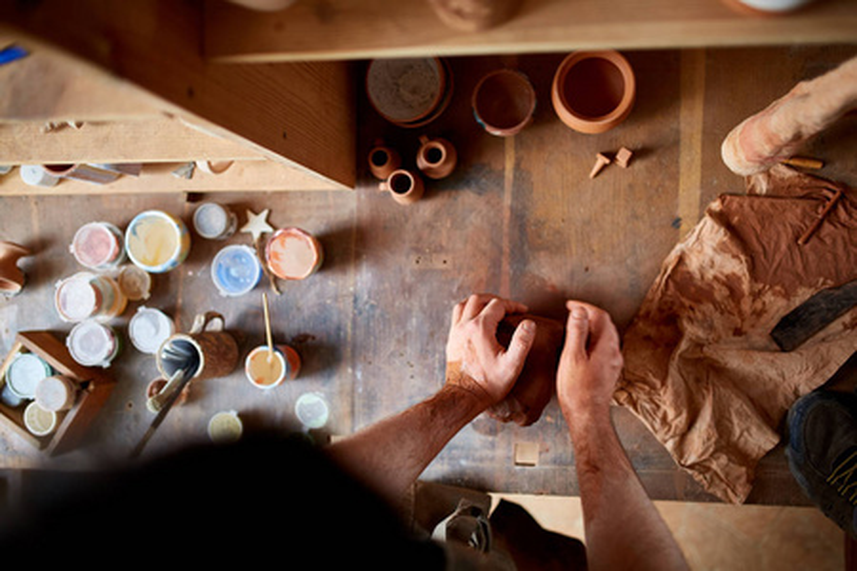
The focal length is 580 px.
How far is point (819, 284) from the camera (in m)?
0.666
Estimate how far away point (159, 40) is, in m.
0.417
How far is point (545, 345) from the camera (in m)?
0.688
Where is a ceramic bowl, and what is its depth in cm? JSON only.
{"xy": [593, 90], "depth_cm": 72.2}
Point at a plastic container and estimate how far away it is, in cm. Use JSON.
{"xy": [88, 297], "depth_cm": 79.7}
